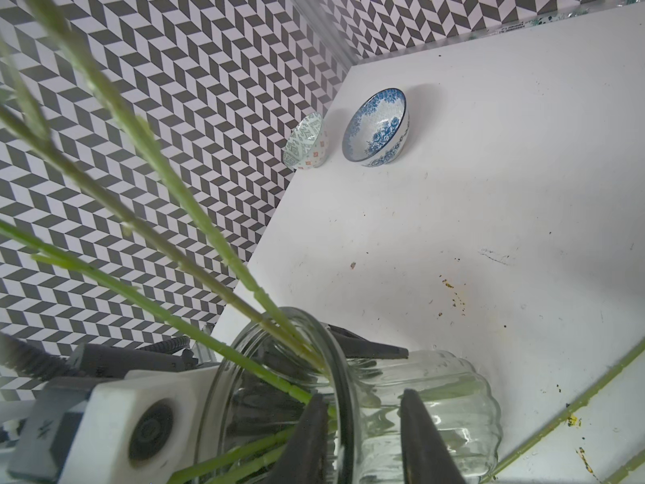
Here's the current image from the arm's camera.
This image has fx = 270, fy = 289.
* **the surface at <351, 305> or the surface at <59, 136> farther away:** The surface at <59, 136>.
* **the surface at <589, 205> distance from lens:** 23.4 centimeters.
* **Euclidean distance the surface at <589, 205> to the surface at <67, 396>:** 37.0 centimeters.
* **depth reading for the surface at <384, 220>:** 38.9 centimeters.
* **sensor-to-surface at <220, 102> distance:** 56.2 centimeters.
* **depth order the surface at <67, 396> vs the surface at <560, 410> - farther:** The surface at <560, 410>.
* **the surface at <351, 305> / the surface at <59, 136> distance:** 52.3 centimeters.
